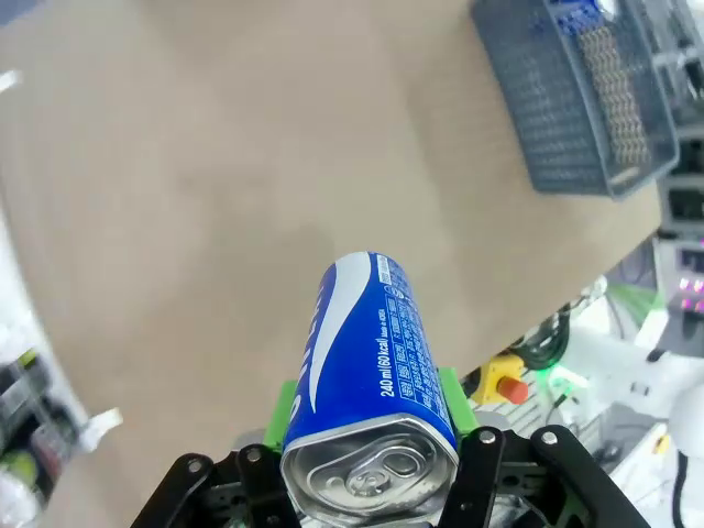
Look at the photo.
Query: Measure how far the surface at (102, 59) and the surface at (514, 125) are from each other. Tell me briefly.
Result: Approximately 18.9 inches.
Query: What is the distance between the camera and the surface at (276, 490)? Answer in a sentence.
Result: The depth is 3.6 inches.
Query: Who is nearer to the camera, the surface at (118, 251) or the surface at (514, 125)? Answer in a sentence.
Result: It looks like the surface at (118, 251) is nearer.
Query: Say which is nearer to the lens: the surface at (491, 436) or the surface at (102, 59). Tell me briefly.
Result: The surface at (491, 436), it seems.
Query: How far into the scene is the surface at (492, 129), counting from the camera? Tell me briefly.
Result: Roughly 17.6 inches.
